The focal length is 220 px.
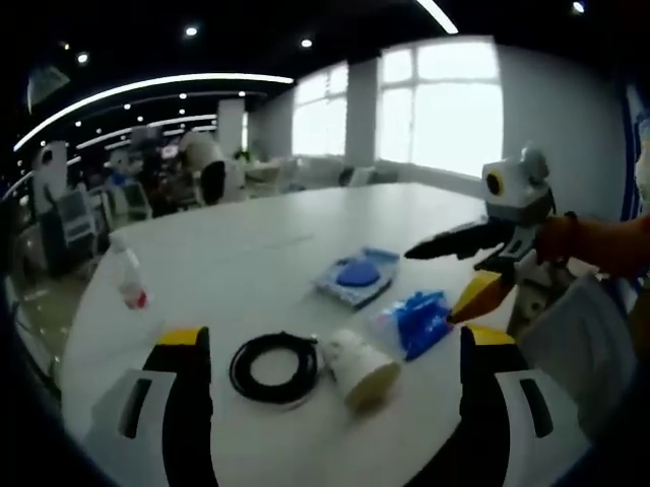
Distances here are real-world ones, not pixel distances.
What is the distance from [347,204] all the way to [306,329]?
806 mm

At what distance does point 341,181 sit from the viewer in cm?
269.4

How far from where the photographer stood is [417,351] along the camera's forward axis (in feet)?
0.844

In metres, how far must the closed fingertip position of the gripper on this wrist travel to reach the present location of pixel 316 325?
0.214

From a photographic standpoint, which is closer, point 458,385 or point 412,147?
point 458,385

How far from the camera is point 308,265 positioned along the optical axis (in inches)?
19.36

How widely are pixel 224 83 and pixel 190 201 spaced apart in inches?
132.57

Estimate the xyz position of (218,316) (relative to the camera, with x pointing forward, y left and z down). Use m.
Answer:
(0.311, 0.195, 0.132)

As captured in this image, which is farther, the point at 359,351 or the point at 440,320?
the point at 440,320

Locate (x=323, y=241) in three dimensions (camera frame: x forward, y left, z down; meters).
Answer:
(0.613, 0.031, 0.011)

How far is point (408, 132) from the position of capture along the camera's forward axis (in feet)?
8.003

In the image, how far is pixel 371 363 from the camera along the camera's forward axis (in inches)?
7.23

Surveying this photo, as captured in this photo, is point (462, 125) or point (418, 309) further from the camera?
point (462, 125)

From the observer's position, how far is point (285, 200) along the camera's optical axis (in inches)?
42.67

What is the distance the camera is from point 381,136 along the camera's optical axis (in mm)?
2777

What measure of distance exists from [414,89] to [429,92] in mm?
222

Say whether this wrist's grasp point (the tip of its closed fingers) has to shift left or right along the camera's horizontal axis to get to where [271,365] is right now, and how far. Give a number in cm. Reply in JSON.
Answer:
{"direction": "left", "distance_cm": 7.9}

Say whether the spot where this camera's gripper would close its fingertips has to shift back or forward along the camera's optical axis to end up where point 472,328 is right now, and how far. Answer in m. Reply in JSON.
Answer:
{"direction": "back", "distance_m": 0.036}

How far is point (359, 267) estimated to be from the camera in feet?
1.543

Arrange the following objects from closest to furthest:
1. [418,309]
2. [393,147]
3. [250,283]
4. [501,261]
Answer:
[501,261], [418,309], [250,283], [393,147]

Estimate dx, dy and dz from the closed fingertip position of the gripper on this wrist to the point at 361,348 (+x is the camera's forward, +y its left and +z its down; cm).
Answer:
(8.7, -3.1, 6.9)

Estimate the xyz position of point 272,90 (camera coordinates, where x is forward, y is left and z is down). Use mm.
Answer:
(4520, 1607, -3847)

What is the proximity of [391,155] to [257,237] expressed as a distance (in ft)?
8.552

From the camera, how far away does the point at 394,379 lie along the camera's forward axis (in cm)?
20.5

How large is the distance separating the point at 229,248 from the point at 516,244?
0.612m

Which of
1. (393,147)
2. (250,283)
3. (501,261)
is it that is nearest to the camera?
(501,261)

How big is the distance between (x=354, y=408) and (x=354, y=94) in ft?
11.927
